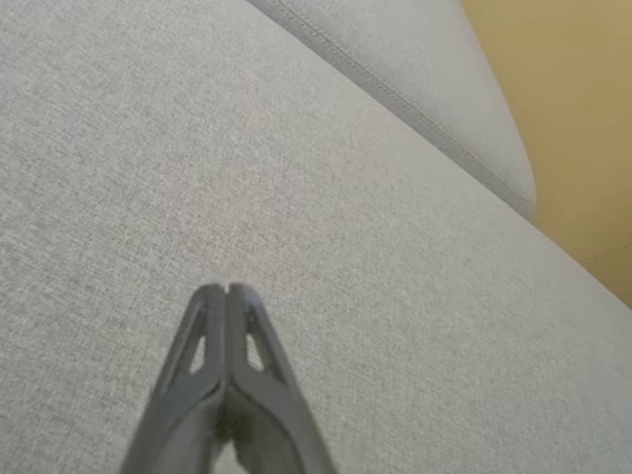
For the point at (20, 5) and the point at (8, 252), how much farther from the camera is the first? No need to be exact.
The camera's distance to the point at (20, 5) is greater than its distance to the point at (8, 252) by 67 mm.
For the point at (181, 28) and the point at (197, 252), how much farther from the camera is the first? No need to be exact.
The camera's distance to the point at (181, 28) is greater than its distance to the point at (197, 252) by 95 mm.
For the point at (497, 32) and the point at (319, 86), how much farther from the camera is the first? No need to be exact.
The camera's distance to the point at (497, 32) is greater than its distance to the point at (319, 86) by 861 mm.
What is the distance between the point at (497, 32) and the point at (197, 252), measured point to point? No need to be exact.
The distance from the point at (497, 32) to the point at (197, 252) is 1210 mm.
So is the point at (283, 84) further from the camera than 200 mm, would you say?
yep
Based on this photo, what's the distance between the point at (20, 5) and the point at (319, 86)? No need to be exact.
As the crow flies, the point at (20, 5) to the point at (319, 86) is 212 mm.
